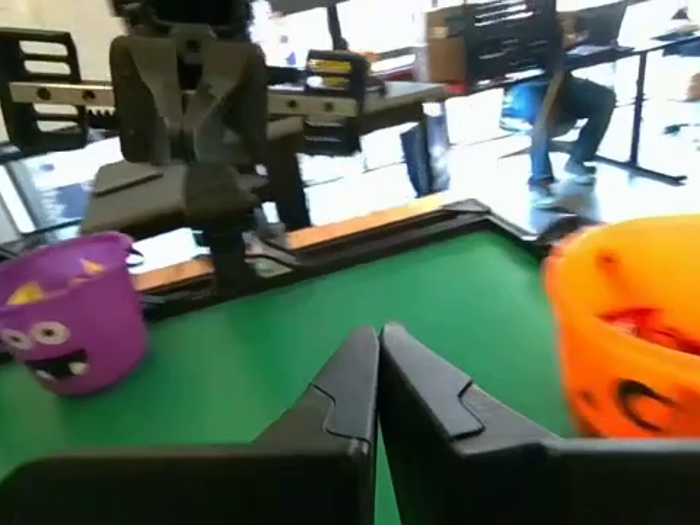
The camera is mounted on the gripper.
Operator: Do you think the point at (95, 193) or the point at (487, 416) is closer to the camera?
Robot: The point at (487, 416).
Operator: nearer the camera? the point at (687, 80) or the point at (279, 337)
Robot: The point at (279, 337).
Operator: How far would I have to move to get from the point at (487, 416) to the point at (687, 80) in a straight line, in inches? No need to be exact.
Robot: 205 inches.
